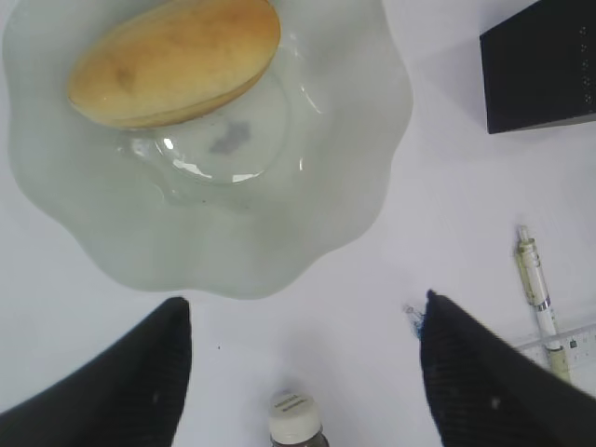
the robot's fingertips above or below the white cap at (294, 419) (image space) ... Above
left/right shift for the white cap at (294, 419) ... Left 0.006 metres
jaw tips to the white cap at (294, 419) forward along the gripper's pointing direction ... 0.112 metres
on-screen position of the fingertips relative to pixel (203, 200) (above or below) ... Below
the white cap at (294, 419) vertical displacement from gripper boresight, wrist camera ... Down 0.146 metres
